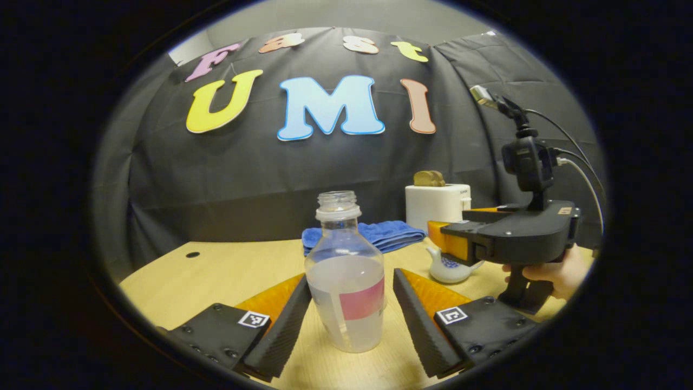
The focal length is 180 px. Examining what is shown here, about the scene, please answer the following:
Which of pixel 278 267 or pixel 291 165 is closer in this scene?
pixel 278 267

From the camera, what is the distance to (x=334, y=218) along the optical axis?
12.2 cm

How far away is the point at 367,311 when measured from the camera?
114 mm

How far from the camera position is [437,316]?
0.206 feet

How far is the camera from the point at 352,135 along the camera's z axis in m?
0.566

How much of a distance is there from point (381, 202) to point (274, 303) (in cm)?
54.7

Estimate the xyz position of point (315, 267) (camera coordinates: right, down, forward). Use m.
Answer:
(-0.023, 0.056, 0.117)

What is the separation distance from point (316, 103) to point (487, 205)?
3.059 ft

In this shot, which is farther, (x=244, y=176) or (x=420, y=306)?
(x=244, y=176)

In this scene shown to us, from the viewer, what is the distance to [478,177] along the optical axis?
65.1 centimetres

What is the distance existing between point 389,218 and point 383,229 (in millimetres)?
94

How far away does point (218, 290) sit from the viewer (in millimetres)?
254

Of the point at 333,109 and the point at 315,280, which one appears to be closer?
the point at 315,280

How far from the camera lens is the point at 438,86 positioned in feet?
1.977

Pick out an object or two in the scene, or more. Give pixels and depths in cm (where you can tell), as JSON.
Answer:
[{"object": "table", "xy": [216, 271], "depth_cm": 33.6}, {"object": "water bottle", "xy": [346, 281]}]

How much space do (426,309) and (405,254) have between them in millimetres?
365

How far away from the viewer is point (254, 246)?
52.3 centimetres

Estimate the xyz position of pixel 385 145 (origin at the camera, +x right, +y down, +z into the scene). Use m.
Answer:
(0.140, -0.223, 0.586)
